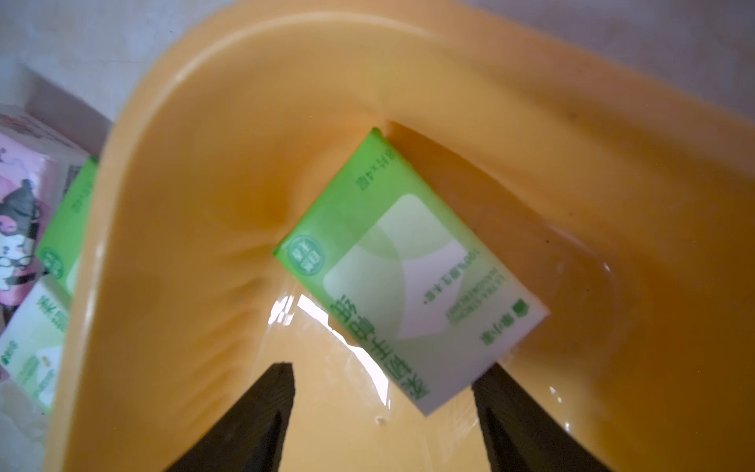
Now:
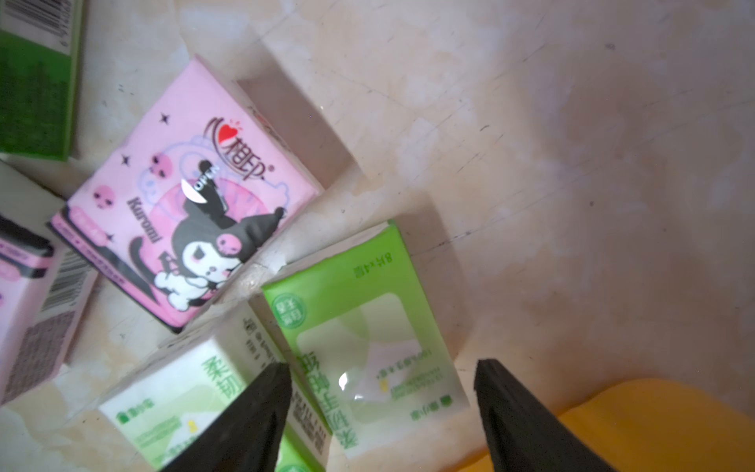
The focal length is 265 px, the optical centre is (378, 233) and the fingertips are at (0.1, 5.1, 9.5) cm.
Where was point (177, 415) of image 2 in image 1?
[34, 353]
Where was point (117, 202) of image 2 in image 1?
out of view
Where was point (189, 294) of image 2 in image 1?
[3, 275]
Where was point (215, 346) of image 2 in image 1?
[42, 286]
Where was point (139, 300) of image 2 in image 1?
out of view
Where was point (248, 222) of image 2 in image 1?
[10, 201]
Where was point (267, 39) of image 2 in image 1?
[29, 63]
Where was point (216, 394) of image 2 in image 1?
[53, 330]
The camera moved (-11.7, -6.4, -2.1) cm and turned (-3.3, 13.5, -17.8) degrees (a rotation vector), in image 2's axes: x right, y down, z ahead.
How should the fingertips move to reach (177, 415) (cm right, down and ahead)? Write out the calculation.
In image 1: (34, 353)
Lens distortion: small
With the camera's turn undone = (34, 353) rotated by (3.3, -13.5, 17.8) degrees = (-239, 215)
Disparity in x = -239 - 177 = -416 px
Pixels from centre = -239 - 378 = -617 px
Depth = (focal length * move right - pixels from centre * move ahead) / disparity = (265 * (-11.7) - (-617) * (-2.1)) / (-416) = (-3100.5 - 1295.7) / (-416) = -4396.2 / (-416) = 10.6 cm
Right of the camera ≈ -8.1 cm
Down from the camera ≈ 6.8 cm
Offset = (right, down, depth) - fingertips = (-8.1, 6.8, 10.6) - (0.1, 5.1, 9.5) = (-8.2, 1.7, 1.1) cm
Would the fingertips close on that exact spot? no
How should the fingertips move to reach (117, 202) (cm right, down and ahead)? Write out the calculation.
In image 1: out of view, so can't triangulate
Depth by eye ≈ 8.6 cm
Right of the camera = (x - centre x) * depth / focal length = (117 - 378) * 8.6 / 265 = -8.5 cm
Down from the camera = (y - centre y) * depth / focal length = (202 - 233) * 8.6 / 265 = -1.0 cm
Offset = (right, down, depth) - fingertips = (-8.5, -1.0, 8.6) - (0.1, 5.1, 9.5) = (-8.6, -6.1, -0.9) cm
Would the fingertips close on that exact spot? no
